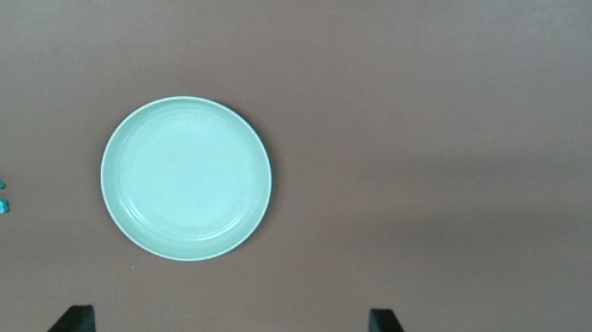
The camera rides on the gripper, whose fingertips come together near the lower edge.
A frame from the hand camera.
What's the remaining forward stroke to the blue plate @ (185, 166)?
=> 39.8 cm.
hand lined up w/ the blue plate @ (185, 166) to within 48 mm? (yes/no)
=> No.
